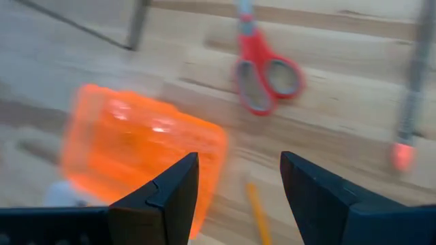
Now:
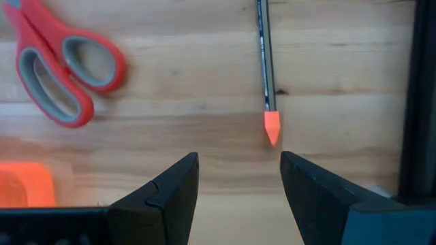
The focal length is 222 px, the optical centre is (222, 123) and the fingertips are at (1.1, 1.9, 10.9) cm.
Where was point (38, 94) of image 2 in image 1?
[243, 89]
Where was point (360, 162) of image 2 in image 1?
out of view
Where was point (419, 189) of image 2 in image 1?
out of view
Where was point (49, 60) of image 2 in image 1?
[256, 71]
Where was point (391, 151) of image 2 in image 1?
out of view
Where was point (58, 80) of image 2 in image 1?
[257, 84]
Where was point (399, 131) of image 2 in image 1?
out of view
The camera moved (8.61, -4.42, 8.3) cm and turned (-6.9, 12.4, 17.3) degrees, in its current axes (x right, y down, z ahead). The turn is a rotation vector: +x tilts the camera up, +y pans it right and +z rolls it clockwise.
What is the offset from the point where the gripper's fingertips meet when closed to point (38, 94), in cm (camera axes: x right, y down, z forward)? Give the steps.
Match in image 1: (243, 89)
Lens distortion: small
With the camera's turn undone = (243, 89) rotated by (6.9, -12.4, -17.3) degrees = (180, 63)
Disparity in x = 180 - 38 = 142 px
Pixels from centre = 180 - 222 = -42 px
Depth = (focal length * move right - pixels from centre * move ahead) / disparity = (222 * 8.61 - (-42) * 8.3) / 142 = (1911.42 - (-348.6)) / 142 = 2260.02 / 142 = 15.9 cm
Right of the camera ≈ -13.4 cm
Down from the camera ≈ -2.2 cm
From the fingertips = (right, down, depth) - fingertips = (-13.4, -2.2, 15.9) - (1.1, 1.9, 10.9) = (-14.5, -4.1, 5.0) cm
Between the fingers? no
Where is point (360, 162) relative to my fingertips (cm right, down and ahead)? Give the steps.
Match in image 1: out of view, so can't triangulate
Estimated depth ≈ 16.9 cm
Right of the camera = (x - centre x) * depth / focal length = (360 - 222) * 16.9 / 222 = 10.5 cm
Down from the camera = (y - centre y) * depth / focal length = (162 - 123) * 16.9 / 222 = 3.0 cm
From the fingertips = (right, down, depth) - fingertips = (10.5, 3.0, 16.9) - (1.1, 1.9, 10.9) = (9.4, 1.1, 6.0) cm
Between the fingers? no
